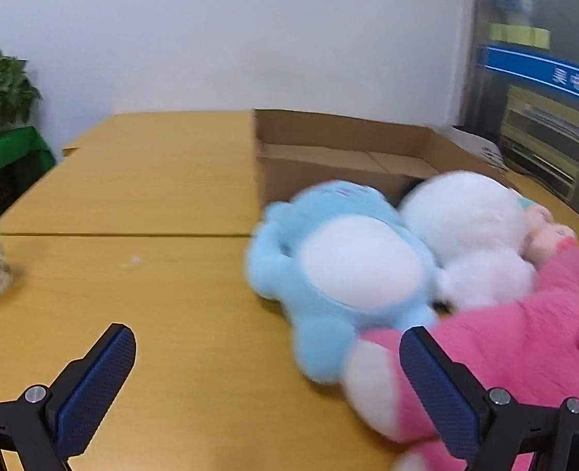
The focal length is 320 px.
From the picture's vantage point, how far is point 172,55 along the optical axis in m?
0.843

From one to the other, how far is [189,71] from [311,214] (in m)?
0.861

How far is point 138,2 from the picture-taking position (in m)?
0.711

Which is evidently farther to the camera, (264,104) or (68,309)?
(264,104)

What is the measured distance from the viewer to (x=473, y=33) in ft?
3.068

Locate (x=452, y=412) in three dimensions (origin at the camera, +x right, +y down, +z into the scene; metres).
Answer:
(0.046, 0.049, 0.070)

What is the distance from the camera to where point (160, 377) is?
0.197 m

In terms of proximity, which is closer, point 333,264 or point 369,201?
point 333,264

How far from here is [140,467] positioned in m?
0.136

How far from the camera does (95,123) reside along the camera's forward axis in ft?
2.939

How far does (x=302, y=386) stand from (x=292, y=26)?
102.5cm

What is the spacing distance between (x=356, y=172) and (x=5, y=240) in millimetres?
464

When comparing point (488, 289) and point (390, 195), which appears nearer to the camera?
point (488, 289)

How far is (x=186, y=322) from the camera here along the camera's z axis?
0.246 m

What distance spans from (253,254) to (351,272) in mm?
95

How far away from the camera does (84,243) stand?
1.036 ft

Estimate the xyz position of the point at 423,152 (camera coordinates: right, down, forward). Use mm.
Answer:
(331, -200, 706)

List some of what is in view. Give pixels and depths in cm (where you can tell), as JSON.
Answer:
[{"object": "pink bear", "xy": [537, 365]}, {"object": "wooden table", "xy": [182, 391], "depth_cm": 19.1}, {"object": "open cardboard box", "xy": [342, 154], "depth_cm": 65.1}]
